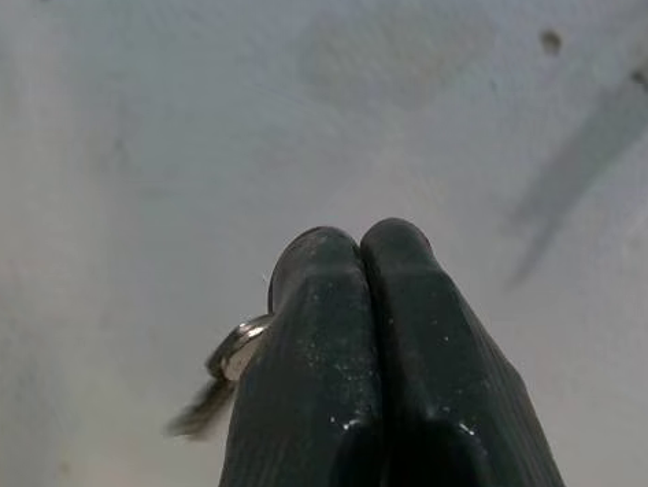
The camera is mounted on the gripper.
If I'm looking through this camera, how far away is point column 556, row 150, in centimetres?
Around 21.8 cm.
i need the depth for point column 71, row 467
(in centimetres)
45.3 cm from the camera.
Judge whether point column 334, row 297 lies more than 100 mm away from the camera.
Nope
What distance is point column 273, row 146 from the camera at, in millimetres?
Point column 273, row 146 sits about 264 mm away.
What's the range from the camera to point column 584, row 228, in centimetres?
The depth is 22.6 cm.
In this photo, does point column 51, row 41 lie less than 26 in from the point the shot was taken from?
Yep
